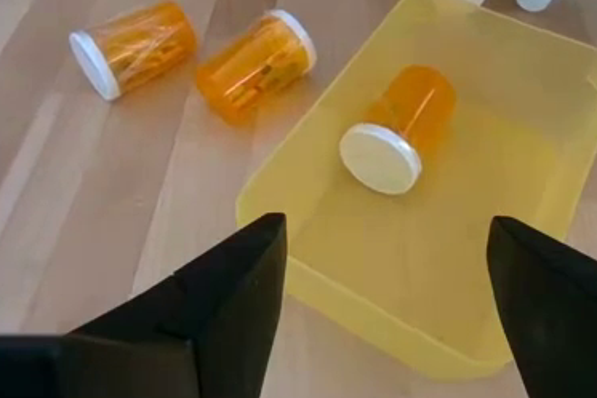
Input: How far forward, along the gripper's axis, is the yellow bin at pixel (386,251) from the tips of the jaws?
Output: 146 millimetres.
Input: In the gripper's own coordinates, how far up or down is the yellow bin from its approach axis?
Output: Down 89 millimetres.
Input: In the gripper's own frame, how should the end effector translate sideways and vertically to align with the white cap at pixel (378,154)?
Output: Right 8 millimetres / down 40 millimetres.
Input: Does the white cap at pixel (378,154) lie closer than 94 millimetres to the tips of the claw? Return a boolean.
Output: False
